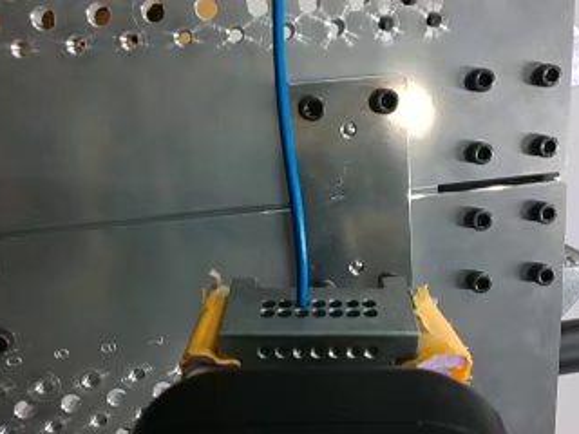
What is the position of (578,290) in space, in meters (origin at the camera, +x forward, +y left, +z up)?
(0.272, -0.146, -0.037)

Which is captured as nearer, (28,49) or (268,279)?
(28,49)

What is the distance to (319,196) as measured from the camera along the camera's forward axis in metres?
0.229

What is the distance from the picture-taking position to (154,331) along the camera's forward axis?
0.789 feet

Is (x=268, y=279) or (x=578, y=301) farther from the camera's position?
(x=578, y=301)

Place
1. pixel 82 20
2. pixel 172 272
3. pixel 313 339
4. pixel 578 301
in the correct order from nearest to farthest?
pixel 313 339 → pixel 82 20 → pixel 172 272 → pixel 578 301

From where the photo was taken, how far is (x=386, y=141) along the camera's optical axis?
227 millimetres

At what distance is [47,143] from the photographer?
0.718 ft

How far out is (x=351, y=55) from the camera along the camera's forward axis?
0.222 meters

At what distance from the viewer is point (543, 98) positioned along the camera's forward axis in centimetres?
23.3

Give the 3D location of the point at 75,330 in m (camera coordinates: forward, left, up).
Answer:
(0.237, 0.092, -0.049)

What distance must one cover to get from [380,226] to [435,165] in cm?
3.6

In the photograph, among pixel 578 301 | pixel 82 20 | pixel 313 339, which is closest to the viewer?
pixel 313 339

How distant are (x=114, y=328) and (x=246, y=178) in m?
0.087

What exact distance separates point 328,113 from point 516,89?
0.082 m

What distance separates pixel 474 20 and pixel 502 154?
0.188ft

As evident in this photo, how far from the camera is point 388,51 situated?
223 millimetres

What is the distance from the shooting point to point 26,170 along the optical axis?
0.220 m

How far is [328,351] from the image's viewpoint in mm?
106

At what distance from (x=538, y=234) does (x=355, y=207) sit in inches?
3.45

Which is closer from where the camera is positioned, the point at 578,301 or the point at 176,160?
the point at 176,160

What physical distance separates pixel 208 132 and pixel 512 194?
0.445 feet

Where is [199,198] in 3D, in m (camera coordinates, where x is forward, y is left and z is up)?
(0.229, 0.037, 0.008)
